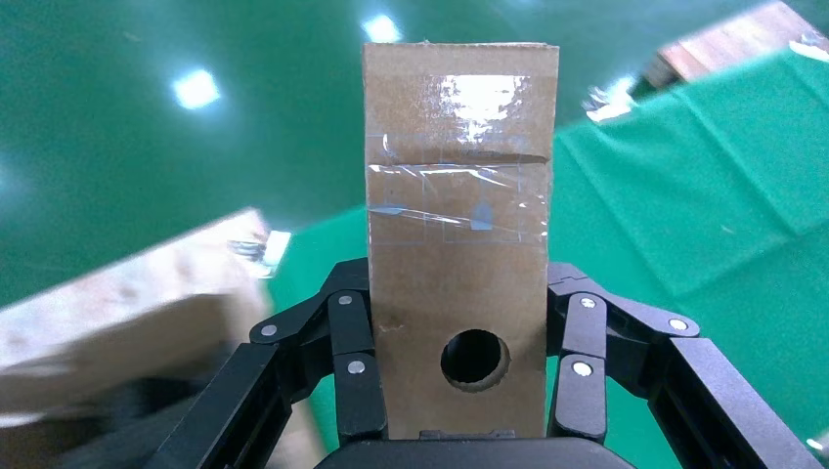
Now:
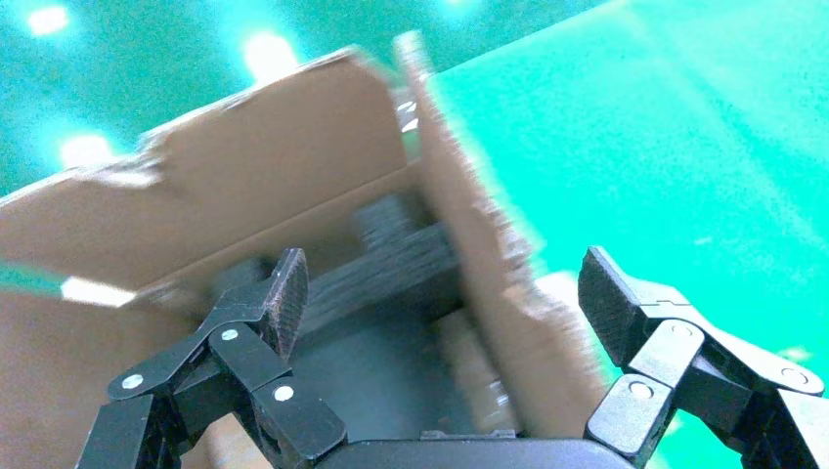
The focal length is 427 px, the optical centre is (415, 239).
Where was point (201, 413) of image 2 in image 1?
on the gripper
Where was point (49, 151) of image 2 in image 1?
out of view
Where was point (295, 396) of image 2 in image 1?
on the gripper
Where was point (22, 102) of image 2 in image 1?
out of view
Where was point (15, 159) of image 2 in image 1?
out of view
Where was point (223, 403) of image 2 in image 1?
on the gripper
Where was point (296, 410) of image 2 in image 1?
on the gripper
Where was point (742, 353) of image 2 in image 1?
on the gripper
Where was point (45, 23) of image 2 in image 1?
out of view
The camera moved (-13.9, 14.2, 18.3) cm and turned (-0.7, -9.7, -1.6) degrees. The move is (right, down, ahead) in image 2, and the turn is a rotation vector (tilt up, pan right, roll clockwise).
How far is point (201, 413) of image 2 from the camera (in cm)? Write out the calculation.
Same point in image 1: it moves with the camera, so can't triangulate
Depth ≈ 10.0 cm
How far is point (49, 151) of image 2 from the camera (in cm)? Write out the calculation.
Same point in image 1: out of view, so can't triangulate
Depth ≈ 43.1 cm
